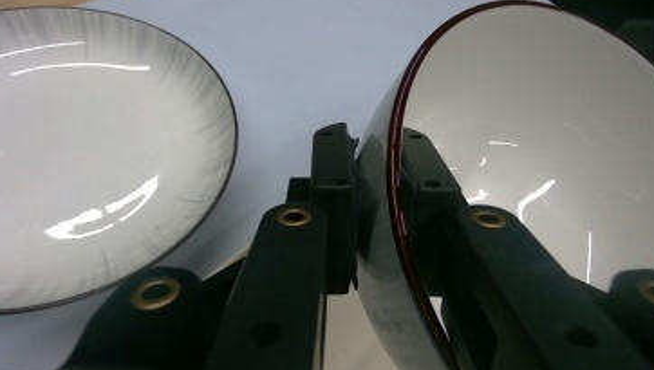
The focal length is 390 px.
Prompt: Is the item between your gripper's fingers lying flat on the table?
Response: No, it's tilted up.

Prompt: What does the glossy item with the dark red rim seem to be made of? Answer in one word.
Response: Ceramic

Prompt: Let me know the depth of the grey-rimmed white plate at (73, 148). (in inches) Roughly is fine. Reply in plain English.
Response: Roughly 9 inches from the viewpoint.

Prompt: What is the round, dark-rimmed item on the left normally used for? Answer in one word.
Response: Eating

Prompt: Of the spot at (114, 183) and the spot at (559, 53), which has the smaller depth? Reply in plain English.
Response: It looks like the spot at (559, 53) is nearer.

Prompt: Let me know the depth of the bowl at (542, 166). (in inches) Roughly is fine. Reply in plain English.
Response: Approximately 5 inches.

